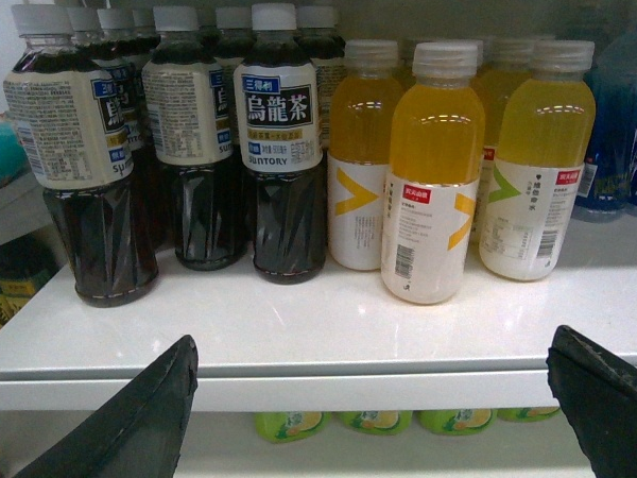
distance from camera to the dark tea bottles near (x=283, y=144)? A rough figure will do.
roughly 12in
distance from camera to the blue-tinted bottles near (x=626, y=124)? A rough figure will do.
roughly 17in
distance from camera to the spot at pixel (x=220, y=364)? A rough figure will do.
roughly 11in
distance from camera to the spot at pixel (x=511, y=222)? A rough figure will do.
roughly 13in
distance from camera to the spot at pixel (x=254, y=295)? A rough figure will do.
roughly 14in
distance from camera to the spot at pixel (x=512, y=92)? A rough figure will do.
roughly 14in
